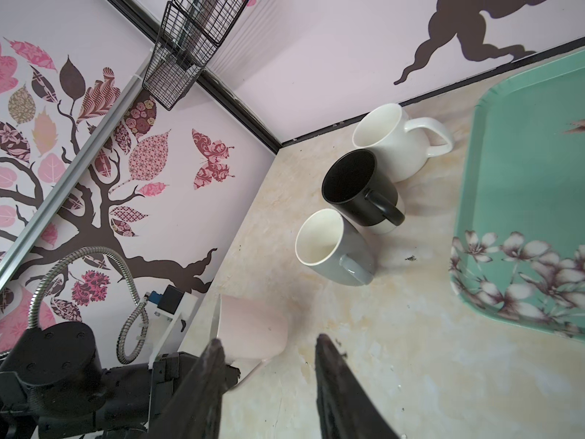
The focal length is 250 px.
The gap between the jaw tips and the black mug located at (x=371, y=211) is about 28.0 cm.
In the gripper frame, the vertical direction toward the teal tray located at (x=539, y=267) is down.
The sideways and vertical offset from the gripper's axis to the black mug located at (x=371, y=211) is 14.4 cm right and 6.5 cm down.
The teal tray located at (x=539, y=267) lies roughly 28.7 cm from the fingertips.
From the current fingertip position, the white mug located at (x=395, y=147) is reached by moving 19.0 cm right, 0.2 cm up and 29.1 cm forward.
